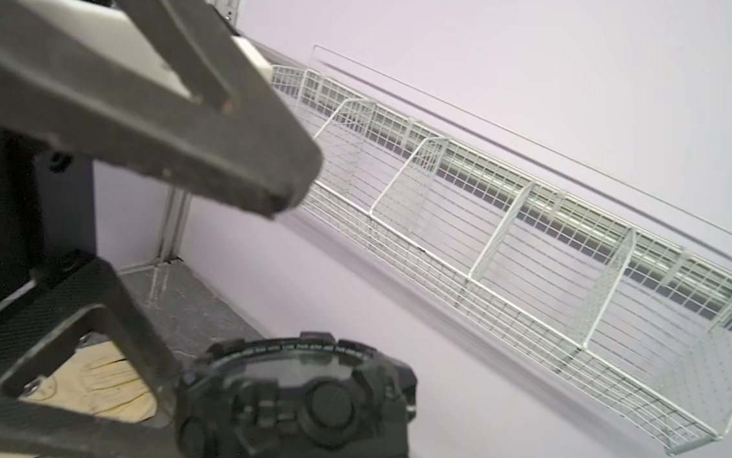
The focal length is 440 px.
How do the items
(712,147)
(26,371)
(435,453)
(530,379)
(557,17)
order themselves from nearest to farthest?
(26,371) → (712,147) → (557,17) → (530,379) → (435,453)

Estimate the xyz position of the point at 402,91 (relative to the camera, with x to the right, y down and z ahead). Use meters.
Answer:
(0.046, -0.170, 0.605)

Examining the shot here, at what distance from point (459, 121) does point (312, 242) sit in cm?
27.1

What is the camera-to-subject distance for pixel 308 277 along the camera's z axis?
0.686 meters

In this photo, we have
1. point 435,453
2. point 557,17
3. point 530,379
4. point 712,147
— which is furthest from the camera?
point 435,453

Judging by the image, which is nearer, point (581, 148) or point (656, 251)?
point (656, 251)

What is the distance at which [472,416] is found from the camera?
1.919 feet

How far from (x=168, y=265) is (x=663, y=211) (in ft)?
2.407

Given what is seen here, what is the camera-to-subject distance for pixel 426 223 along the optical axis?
60.4cm

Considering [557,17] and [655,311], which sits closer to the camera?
[655,311]

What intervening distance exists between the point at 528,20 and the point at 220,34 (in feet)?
1.767

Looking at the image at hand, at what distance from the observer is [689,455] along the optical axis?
487mm

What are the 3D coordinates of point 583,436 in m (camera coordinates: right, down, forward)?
(0.258, 0.234, 0.530)

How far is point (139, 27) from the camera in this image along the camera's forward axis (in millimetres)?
69

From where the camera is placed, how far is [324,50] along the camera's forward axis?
654 mm

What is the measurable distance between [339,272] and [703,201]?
0.435m

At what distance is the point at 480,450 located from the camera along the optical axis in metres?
0.582

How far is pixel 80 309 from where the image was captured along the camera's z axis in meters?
0.133

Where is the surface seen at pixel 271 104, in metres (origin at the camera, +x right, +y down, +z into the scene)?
(-0.015, -0.018, 0.070)

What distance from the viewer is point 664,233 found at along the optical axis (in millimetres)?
481

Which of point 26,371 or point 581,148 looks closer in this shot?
point 26,371

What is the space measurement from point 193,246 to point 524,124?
23.06 inches

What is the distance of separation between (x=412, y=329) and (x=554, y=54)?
35.9 cm
